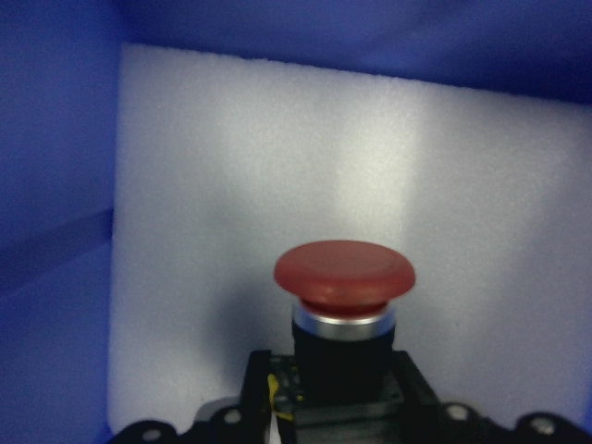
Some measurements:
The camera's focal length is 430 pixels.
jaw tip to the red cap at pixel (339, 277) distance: 5.6 cm
